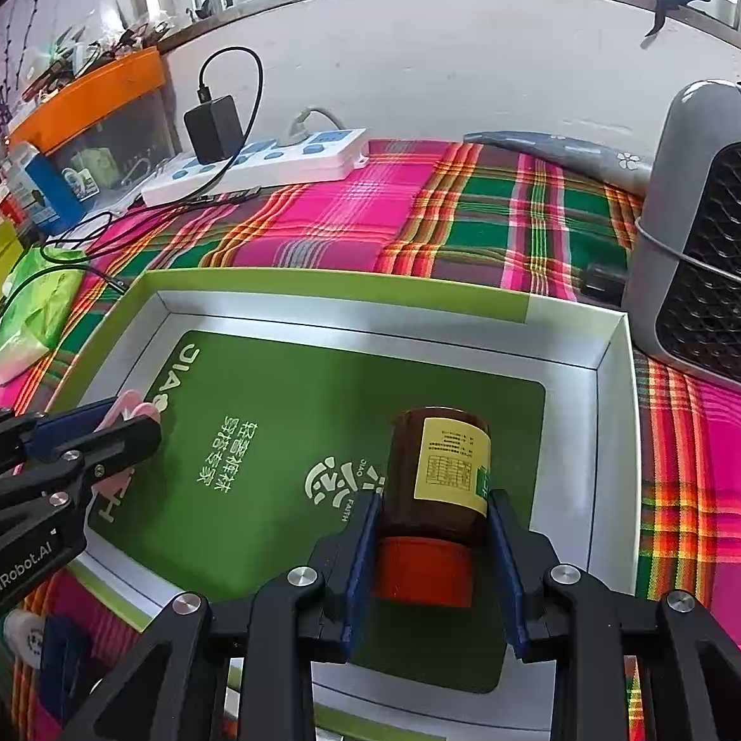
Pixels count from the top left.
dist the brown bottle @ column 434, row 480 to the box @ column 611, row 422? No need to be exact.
69 millimetres
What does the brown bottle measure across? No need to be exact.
28 millimetres
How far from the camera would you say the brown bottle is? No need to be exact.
101 millimetres
